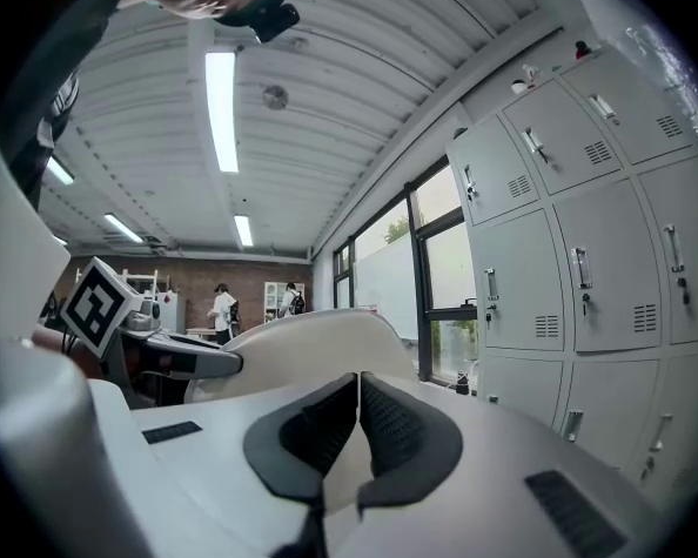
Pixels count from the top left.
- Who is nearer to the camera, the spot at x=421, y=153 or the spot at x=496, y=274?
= spot at x=496, y=274
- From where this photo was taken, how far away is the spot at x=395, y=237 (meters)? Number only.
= 2.45
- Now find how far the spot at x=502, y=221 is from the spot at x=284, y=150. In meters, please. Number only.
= 2.41
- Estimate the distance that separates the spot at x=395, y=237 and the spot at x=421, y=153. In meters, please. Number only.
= 1.15
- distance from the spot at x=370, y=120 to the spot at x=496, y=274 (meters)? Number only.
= 2.02
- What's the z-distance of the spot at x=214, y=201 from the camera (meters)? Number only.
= 2.65
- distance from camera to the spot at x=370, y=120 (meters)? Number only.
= 1.55
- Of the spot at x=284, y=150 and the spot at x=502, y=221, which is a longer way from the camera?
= spot at x=284, y=150
